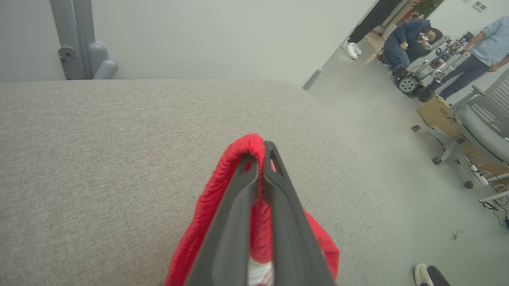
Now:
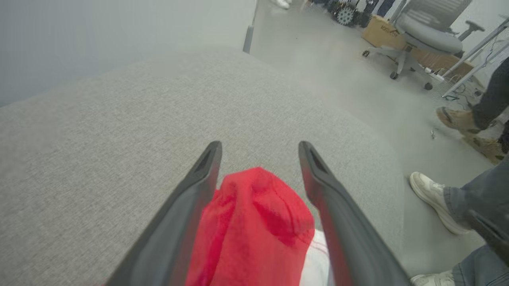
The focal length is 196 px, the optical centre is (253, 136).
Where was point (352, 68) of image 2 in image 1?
[397, 138]
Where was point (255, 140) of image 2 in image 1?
[305, 178]
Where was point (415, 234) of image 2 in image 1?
out of view
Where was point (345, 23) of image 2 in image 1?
[405, 91]
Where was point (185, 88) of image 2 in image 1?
[266, 117]
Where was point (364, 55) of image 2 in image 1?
[413, 128]
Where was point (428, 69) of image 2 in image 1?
[474, 167]
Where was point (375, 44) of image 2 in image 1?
[428, 122]
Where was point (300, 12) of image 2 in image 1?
[365, 66]
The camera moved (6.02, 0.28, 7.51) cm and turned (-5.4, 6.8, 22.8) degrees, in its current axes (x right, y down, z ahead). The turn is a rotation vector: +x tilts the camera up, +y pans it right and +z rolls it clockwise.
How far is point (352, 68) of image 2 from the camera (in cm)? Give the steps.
Match in image 1: (397, 138)
Lens distortion: small
Corrected for the turn = (397, 138) rotated by (5.4, -6.8, -22.8) degrees = (353, 72)
Disparity in y = 72 - 68 = 4 px, too small to triangulate
Depth by eye ≈ 164.5 cm
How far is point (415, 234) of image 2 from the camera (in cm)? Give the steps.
Match in image 1: out of view, so can't triangulate
Depth by eye ≈ 66.9 cm
